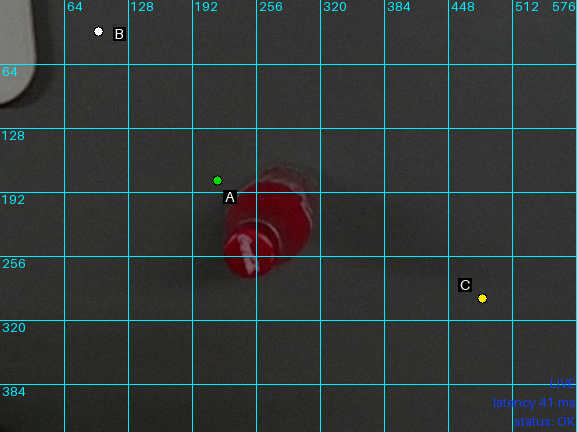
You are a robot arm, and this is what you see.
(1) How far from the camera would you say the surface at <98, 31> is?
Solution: Approximately 56.3 cm.
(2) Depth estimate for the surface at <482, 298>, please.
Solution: Approximately 57.6 cm.
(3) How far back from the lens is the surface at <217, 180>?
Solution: Approximately 57.6 cm.
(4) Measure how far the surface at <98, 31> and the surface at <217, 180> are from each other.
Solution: Approximately 13.8 cm.
